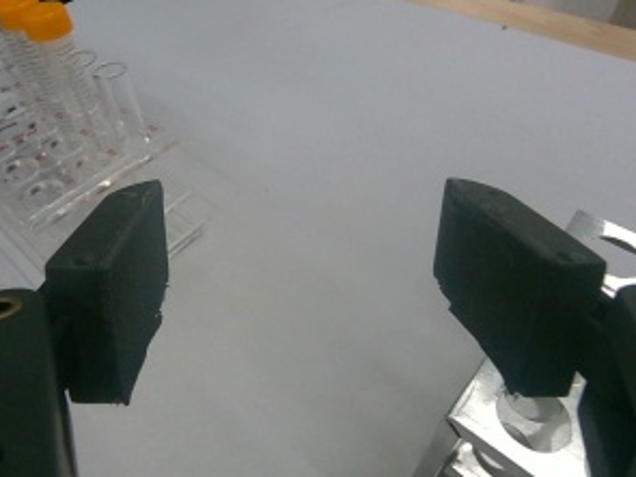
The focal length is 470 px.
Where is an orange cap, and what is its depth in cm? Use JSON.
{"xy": [46, 20], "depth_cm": 21.0}
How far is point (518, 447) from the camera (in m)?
0.122
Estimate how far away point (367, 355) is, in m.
0.219
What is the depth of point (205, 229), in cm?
27.9
